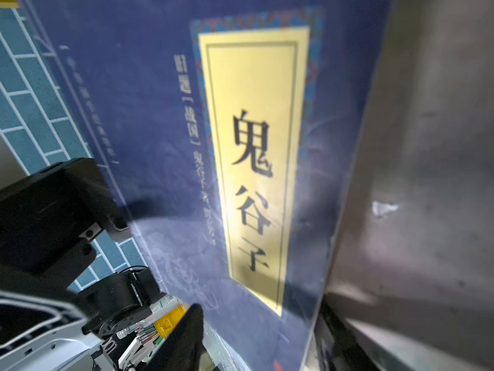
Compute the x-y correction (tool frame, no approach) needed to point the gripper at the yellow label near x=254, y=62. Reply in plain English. The in-plane displacement between the gripper axis and the yellow label near x=254, y=62 amounts to 0.1 cm right and 9.1 cm up.
